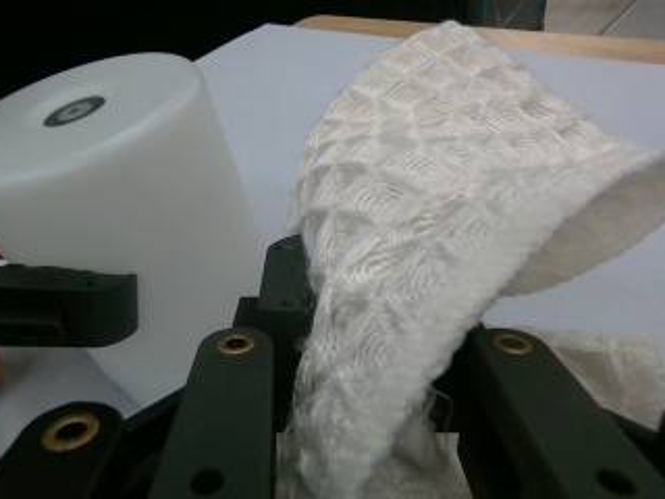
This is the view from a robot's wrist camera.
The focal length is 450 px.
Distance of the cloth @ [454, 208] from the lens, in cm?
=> 7.7 centimeters, roughly.
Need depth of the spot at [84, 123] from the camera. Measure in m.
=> Roughly 0.129 meters.
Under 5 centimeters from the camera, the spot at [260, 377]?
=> no
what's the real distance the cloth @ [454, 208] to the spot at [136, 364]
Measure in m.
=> Approximately 0.137 meters.
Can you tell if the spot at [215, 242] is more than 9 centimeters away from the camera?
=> yes
